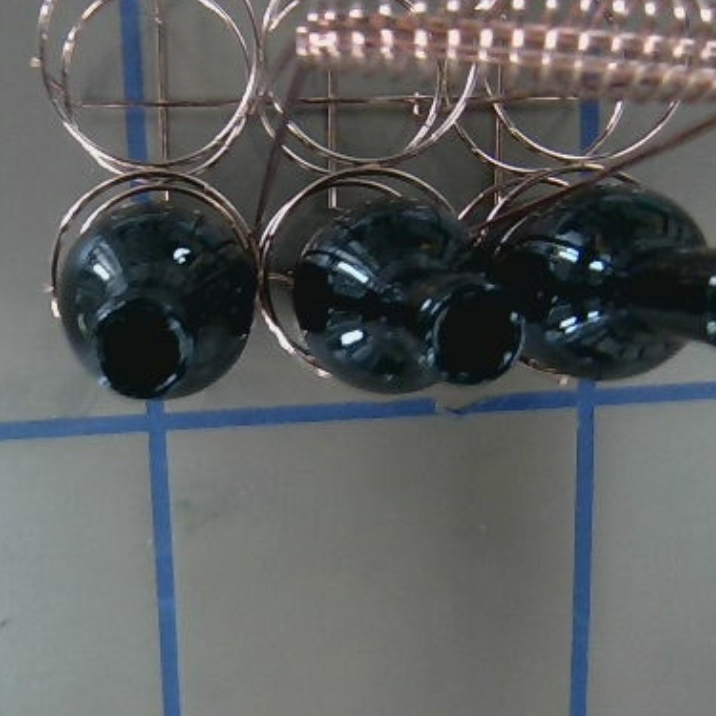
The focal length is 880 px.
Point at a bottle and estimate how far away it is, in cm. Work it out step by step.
Location: (613, 275)
Opposite edges: (639, 187), (667, 357)
Size in the image = √((667 − 639)² + (357 − 187)²) = 172 px
True size ≈ 6.0 cm
Depth = focal length × true size ÷ size in the image = 880 × 6.0 ÷ 172 = 30.7 cm
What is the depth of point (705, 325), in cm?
24.2
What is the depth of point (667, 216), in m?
0.30
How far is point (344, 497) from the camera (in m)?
0.49
